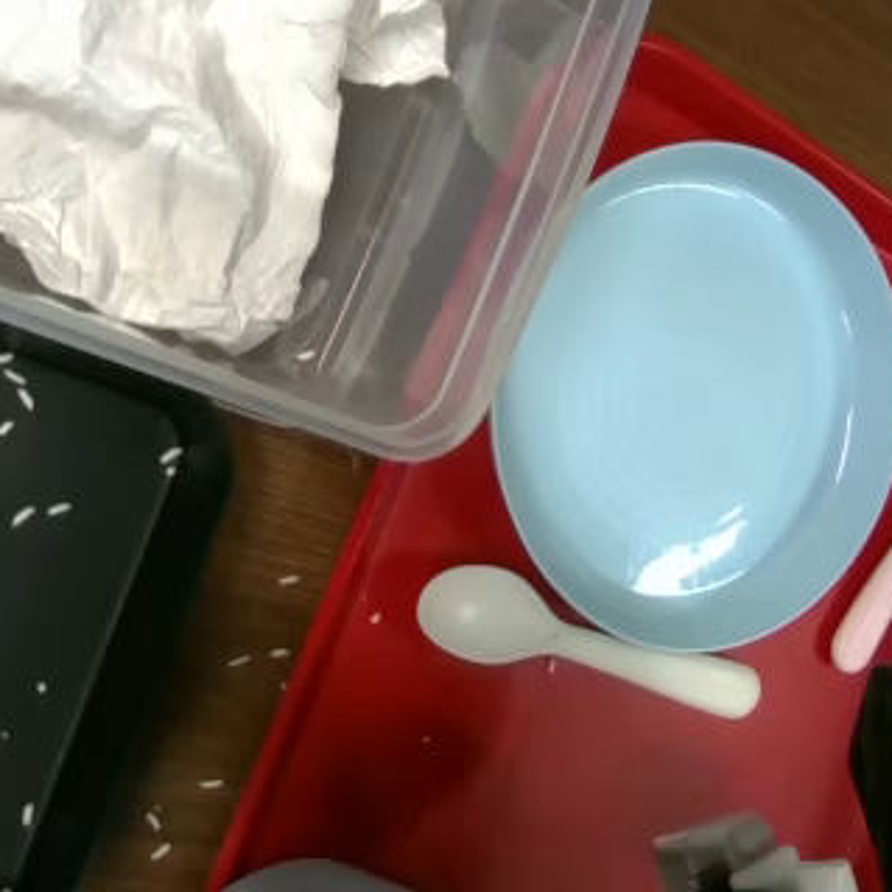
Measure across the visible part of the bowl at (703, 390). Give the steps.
Real span ≈ 18.6 cm
Edge pixels: (612, 630), (807, 175)
Apparent span = √((807 - 612)² + (630 - 175)²) = 495 px
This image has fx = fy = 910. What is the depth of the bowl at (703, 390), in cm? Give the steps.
Depth = focal length × real span / apparent span = 910 × 18.6 / 495 = 34.2 cm
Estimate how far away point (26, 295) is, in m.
0.23
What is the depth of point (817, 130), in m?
0.37
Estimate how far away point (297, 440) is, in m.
0.29
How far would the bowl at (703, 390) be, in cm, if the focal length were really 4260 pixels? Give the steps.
Depth = focal length × real span / apparent span = 4260 × 18.6 / 495 = 160.1 cm
